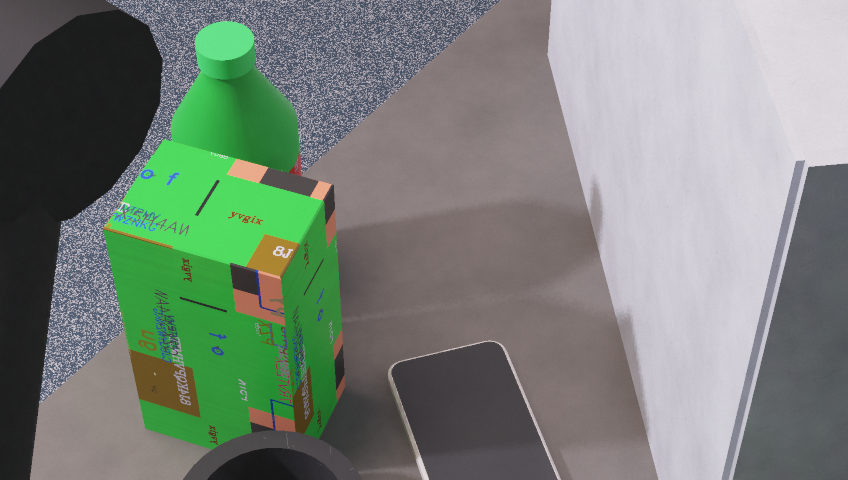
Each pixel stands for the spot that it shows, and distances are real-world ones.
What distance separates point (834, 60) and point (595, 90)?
0.334 m

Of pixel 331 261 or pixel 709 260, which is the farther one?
pixel 331 261

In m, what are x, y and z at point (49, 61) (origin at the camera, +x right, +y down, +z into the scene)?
(-0.096, -0.046, 0.429)

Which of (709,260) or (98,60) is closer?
(98,60)

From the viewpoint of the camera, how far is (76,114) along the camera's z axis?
448 millimetres

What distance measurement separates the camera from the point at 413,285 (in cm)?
99.6

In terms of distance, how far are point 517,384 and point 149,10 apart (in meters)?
1.609

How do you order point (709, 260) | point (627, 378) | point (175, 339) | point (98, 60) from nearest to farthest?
1. point (98, 60)
2. point (709, 260)
3. point (175, 339)
4. point (627, 378)

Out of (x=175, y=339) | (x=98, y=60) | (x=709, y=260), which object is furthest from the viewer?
(x=175, y=339)

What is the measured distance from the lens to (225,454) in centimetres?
85.7

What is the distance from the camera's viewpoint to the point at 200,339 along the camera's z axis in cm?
84.3

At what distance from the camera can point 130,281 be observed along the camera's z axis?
0.828 meters

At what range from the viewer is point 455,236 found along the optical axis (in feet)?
3.355

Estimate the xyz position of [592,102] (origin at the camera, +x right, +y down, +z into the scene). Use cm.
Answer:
(10.0, -8.1, 99.1)

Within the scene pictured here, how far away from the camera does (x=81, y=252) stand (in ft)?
6.924

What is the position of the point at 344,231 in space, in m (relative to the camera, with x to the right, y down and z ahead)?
(-0.049, -0.005, 1.025)

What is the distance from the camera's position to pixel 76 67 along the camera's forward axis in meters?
0.439

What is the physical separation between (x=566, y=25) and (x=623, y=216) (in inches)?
6.82

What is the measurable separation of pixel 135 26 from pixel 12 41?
3.8 centimetres

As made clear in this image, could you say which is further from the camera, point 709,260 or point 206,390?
point 206,390

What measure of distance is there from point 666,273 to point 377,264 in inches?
8.86

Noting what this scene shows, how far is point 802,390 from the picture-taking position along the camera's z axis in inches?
28.17

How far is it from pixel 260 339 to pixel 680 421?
0.701ft
